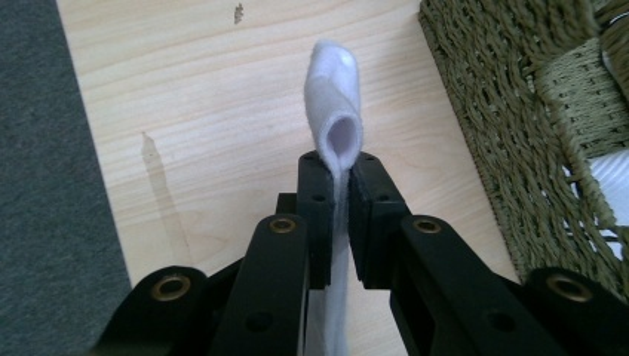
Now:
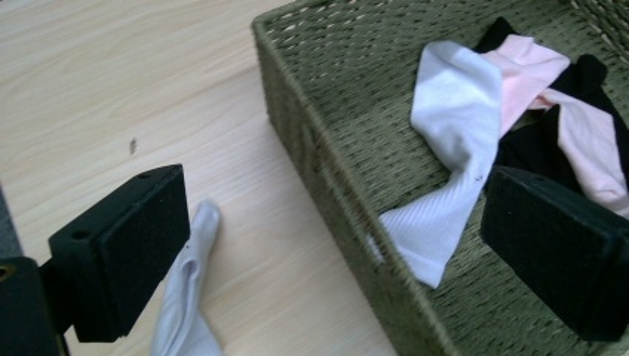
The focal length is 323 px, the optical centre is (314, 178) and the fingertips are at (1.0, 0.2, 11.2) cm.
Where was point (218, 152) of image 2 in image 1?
[349, 43]
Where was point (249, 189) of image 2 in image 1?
[384, 99]
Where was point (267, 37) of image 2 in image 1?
out of view
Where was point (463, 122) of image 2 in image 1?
out of view
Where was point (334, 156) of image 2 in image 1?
out of view
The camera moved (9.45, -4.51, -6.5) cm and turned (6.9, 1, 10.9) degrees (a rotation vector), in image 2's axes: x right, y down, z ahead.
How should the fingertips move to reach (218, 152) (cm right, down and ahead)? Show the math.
In image 1: (349, 43)
Lens distortion: small
Corrected for the turn = (349, 43) rotated by (-6.9, -1, -10.9) degrees = (321, 83)
Parallax in x = 321 - 218 = 103 px
Pixels from centre = 321 - 314 = 7 px
Depth = (focal length * move right - pixels from centre * move ahead) / parallax = (323 * 9.45 - 7 * (-6.5)) / 103 = (3052.35 - (-45.5)) / 103 = 3097.85 / 103 = 30.1 cm
Right of the camera = (x - centre x) * depth / focal length = (218 - 314) * 30.1 / 323 = -8.9 cm
Down from the camera = (y - centre y) * depth / focal length = (152 - 178) * 30.1 / 323 = -2.4 cm
From the fingertips = (right, down, depth) - fingertips = (-8.9, -2.4, 30.1) - (1.0, 0.2, 11.2) = (-9.9, -2.6, 18.9) cm
Between the fingers? no
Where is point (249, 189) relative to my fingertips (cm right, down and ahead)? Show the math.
In image 1: (384, 99)
Lens distortion: small
Corrected for the turn = (384, 99) rotated by (-6.9, -1, -10.9) degrees = (364, 128)
Parallax in x = 364 - 249 = 115 px
Pixels from centre = 364 - 314 = 50 px
Depth = (focal length * move right - pixels from centre * move ahead) / parallax = (323 * 9.45 - 50 * (-6.5)) / 115 = (3052.35 - (-325)) / 115 = 3377.35 / 115 = 29.4 cm
Right of the camera = (x - centre x) * depth / focal length = (249 - 314) * 29.4 / 323 = -5.9 cm
Down from the camera = (y - centre y) * depth / focal length = (189 - 178) * 29.4 / 323 = 1.0 cm
From the fingertips = (right, down, depth) - fingertips = (-5.9, 1.0, 29.4) - (1.0, 0.2, 11.2) = (-6.9, 0.8, 18.2) cm
Between the fingers? no
